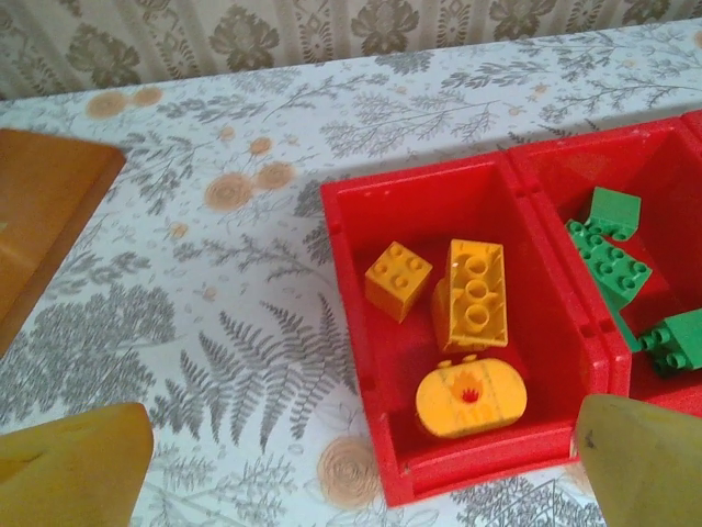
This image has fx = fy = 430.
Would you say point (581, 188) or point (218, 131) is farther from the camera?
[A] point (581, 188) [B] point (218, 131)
[B] point (218, 131)
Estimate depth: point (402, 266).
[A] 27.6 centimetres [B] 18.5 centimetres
[A] 27.6 centimetres
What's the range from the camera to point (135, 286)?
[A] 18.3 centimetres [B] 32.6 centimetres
[B] 32.6 centimetres
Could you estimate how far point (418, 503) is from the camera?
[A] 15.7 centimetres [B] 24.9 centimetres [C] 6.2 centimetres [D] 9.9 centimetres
[B] 24.9 centimetres
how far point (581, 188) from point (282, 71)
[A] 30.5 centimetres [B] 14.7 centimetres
[A] 30.5 centimetres
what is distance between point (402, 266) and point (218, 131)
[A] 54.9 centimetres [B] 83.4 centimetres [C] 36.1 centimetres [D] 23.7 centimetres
[D] 23.7 centimetres
